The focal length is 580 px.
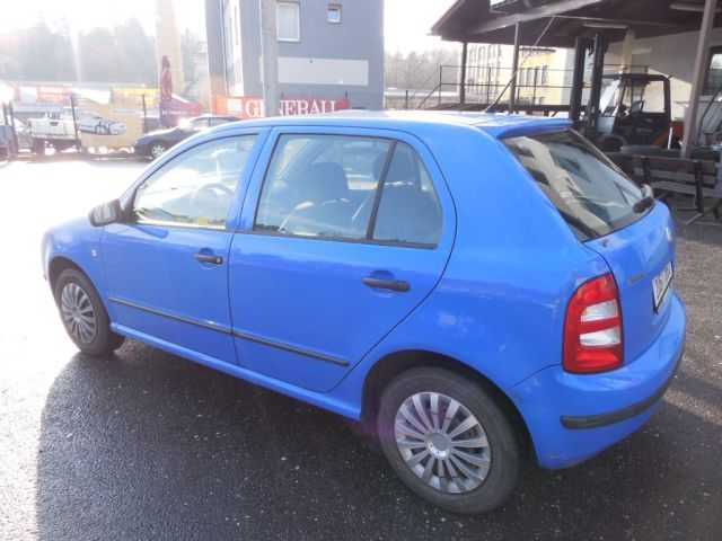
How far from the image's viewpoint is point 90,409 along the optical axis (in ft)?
11.2

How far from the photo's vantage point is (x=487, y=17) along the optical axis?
45.7ft

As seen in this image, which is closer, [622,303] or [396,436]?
[622,303]

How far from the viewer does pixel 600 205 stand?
249cm

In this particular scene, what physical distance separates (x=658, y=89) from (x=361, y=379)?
1518cm

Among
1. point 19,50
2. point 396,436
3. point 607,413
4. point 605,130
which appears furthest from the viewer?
point 19,50

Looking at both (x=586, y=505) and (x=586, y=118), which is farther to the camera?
(x=586, y=118)

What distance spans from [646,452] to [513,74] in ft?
31.7

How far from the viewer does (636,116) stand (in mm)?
13086

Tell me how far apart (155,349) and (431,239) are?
107 inches

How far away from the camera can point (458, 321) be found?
7.34ft

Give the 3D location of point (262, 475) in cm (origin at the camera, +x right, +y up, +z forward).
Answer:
(-48, -99, 279)

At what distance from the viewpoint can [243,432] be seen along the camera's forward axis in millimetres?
3162

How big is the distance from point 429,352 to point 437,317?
18 cm

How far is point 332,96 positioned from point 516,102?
42.3ft

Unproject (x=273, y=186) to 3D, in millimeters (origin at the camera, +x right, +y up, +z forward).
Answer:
(-437, 420, 2885)

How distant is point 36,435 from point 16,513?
0.67 m

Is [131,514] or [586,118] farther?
[586,118]

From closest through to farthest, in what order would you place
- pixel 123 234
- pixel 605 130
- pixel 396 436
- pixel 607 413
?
pixel 607 413 → pixel 396 436 → pixel 123 234 → pixel 605 130

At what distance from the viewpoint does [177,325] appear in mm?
3312

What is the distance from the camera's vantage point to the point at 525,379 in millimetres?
2152

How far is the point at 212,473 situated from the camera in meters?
2.81

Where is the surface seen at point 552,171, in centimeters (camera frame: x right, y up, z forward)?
(81, 42, 243)
